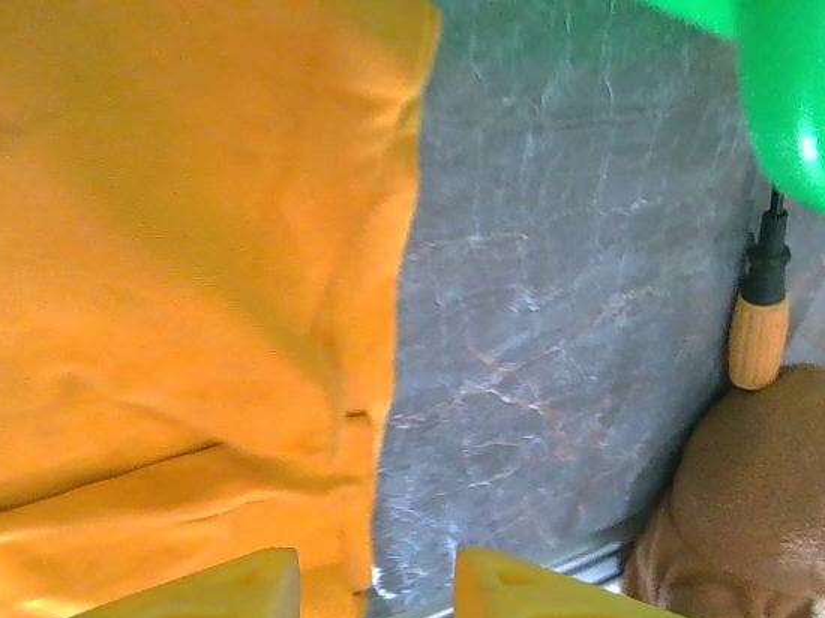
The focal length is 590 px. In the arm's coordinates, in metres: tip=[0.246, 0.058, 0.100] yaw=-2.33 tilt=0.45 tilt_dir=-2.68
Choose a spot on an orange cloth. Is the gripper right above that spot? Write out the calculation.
Orange cloth: at (153, 198)
Going straight down, the gripper lands at: (247, 322)
Gap right in the picture ≈ -0.017 m
Gap up in the picture ≈ 0.037 m
Picture right, in the arm's axes = (cos(yaw), sin(yaw)) = (cos(-2.33), sin(-2.33)) = (-0.688, -0.725)
Picture up, in the arm's axes = (-sin(yaw), cos(yaw)) = (0.725, -0.688)
Move = gap right × picture right + gap up × picture up = -0.017 × (-0.688, -0.725) + 0.037 × (0.725, -0.688) = (0.039, -0.013) m
Target = tip + move = (0.246, 0.058) + (0.039, -0.013) = (0.285, 0.045) m
Distance to move = √(0.039² + (-0.013)²) = 0.041 m
Lined up (within 0.02 m)? 0.041 ≥ 0.02, so no
